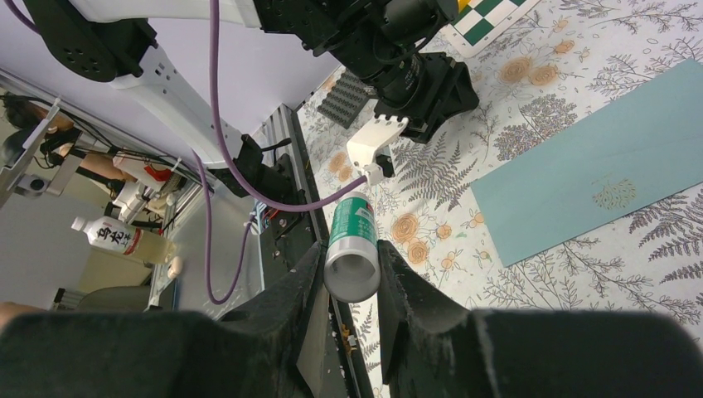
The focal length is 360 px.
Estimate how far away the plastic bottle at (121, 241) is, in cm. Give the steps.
True size ≈ 7.3 cm
Endpoints: (118, 252), (127, 224)
Apparent size = sqrt((127 - 118)^2 + (252 - 224)^2) = 29 px
Depth = focal length * true size / apparent size = 360 * 7.3 / 29 = 90.6 cm
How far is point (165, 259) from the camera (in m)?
0.97
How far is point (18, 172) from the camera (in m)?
0.74
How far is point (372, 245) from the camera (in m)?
0.13
